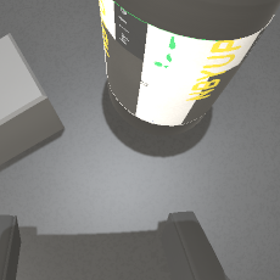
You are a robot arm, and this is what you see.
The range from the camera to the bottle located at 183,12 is 55mm.
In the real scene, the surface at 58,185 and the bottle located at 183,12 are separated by 97mm, point to point.
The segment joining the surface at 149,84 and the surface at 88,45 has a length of 73mm.
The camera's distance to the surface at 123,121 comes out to 136mm.
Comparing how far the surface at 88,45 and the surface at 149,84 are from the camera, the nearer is the surface at 149,84.
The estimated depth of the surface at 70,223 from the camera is 120mm.
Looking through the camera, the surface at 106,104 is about 138mm away.
